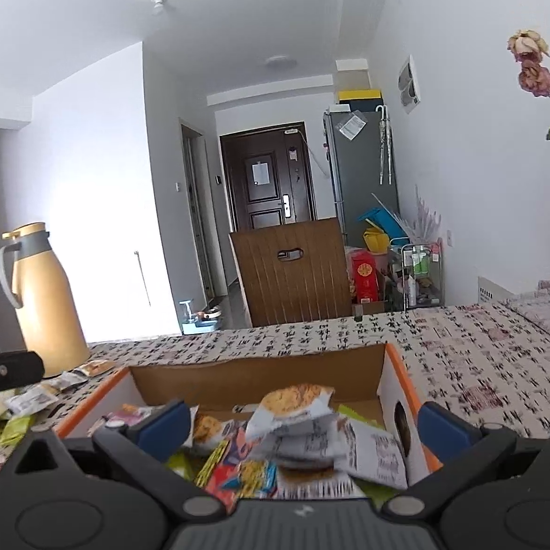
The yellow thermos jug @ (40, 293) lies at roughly 53.7 cm from the camera.
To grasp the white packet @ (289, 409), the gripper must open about 5.4 cm.
